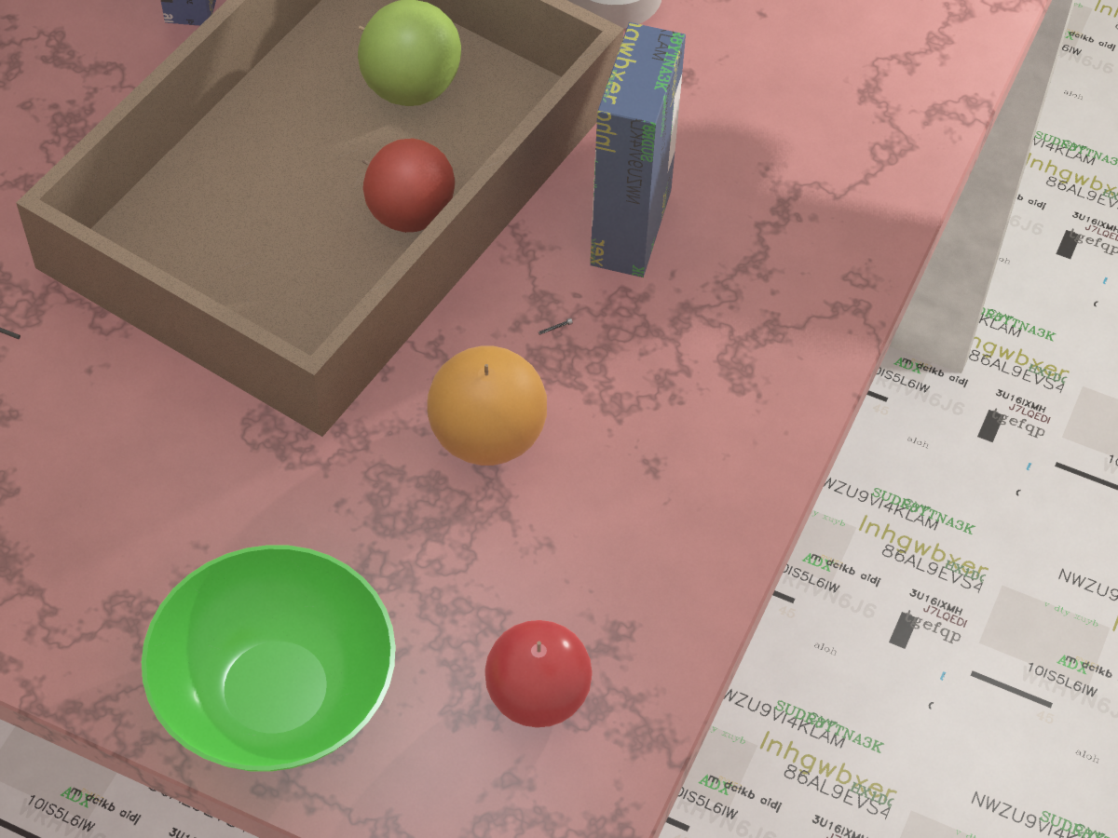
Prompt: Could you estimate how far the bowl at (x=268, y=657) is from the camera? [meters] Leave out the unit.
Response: 1.42

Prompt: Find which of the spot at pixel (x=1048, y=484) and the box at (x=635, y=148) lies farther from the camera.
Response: spot at pixel (x=1048, y=484)

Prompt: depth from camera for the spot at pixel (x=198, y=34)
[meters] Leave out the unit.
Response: 1.62

